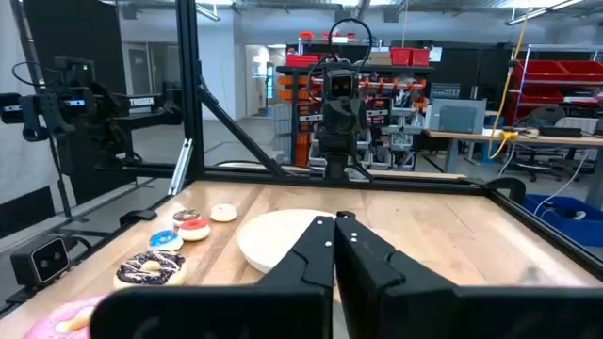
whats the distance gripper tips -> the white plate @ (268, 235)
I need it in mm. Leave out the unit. 410
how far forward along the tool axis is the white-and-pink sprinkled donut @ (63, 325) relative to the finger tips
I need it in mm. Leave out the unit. 116
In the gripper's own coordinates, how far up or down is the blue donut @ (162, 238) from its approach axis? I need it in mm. 202 down
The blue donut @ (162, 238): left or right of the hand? left
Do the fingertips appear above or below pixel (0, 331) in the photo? above
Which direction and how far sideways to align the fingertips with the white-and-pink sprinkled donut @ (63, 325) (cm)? 23.3 to the left
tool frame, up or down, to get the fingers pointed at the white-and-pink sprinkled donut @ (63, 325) down
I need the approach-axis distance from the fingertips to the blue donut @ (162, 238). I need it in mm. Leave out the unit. 298
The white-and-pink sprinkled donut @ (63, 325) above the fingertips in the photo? no
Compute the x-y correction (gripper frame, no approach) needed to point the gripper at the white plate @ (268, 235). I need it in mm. 68 to the left / 222 down
